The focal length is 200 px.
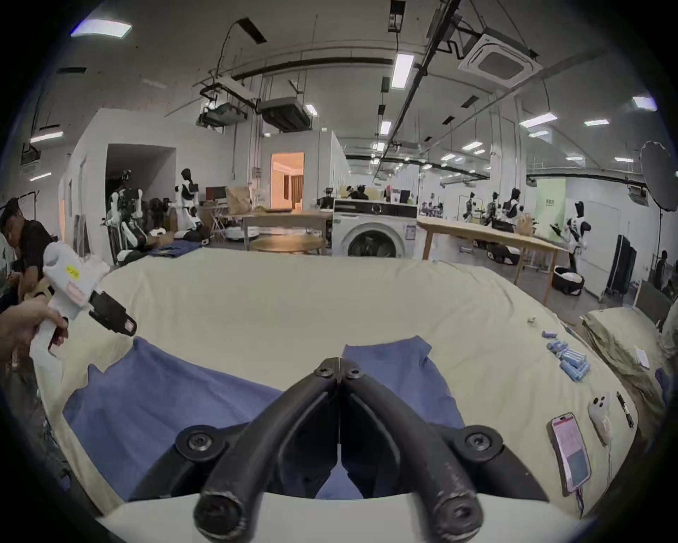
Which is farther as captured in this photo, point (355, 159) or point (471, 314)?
point (355, 159)

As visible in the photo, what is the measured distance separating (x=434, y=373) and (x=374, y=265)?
0.605 metres

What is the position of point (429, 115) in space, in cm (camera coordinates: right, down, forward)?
(400.6, -685.1, 649.5)

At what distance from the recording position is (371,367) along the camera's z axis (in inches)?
12.27

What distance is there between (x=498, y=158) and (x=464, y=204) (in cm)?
215.2

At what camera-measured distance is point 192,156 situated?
3.709 m

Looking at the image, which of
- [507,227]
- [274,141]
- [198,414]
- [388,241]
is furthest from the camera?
[274,141]

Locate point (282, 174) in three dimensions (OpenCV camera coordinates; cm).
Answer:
(-205.8, -354.6, 664.2)

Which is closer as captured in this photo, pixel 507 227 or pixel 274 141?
pixel 507 227

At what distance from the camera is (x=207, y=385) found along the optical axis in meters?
0.240

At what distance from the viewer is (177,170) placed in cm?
339.3

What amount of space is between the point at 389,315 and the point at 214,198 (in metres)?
5.724

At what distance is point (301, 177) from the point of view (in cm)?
650.2

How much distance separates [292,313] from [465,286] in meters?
0.618

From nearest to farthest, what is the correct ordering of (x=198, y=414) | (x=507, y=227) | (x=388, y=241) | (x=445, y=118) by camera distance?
(x=198, y=414) < (x=388, y=241) < (x=507, y=227) < (x=445, y=118)

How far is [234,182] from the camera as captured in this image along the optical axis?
531.1 cm

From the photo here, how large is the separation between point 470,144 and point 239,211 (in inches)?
305.57

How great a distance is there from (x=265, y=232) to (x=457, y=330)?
14.358ft

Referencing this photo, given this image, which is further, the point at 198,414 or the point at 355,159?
the point at 355,159

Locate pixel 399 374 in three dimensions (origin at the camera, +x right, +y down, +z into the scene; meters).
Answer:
(0.100, 0.170, 0.294)

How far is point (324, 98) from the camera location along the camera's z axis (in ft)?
19.137

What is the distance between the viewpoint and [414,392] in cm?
25.8

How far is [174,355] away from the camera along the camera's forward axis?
0.928ft
